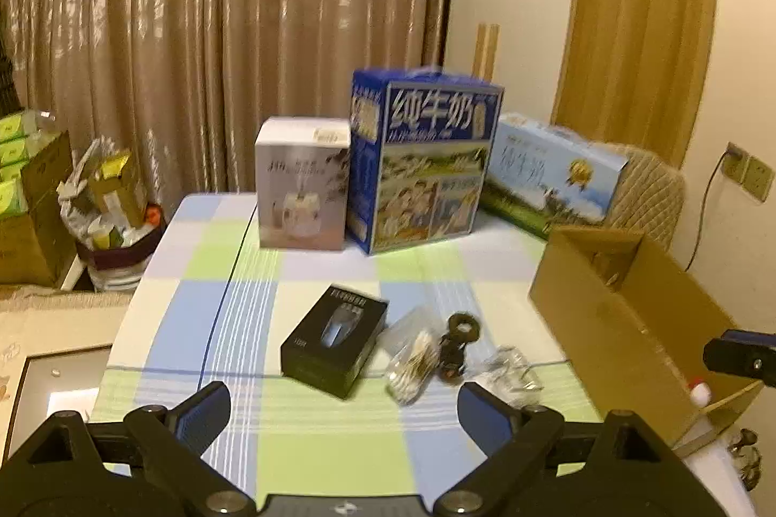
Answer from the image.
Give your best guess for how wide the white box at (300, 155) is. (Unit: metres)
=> ~0.133 m.
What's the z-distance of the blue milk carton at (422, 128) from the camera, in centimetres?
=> ~53.0 cm.
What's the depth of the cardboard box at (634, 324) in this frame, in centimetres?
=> ~34.7 cm.
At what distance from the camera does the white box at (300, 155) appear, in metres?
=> ~0.530 m.
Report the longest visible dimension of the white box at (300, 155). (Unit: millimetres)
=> ~204 mm.
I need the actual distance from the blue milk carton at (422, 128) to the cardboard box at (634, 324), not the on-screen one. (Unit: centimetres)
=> ~38.0 cm.
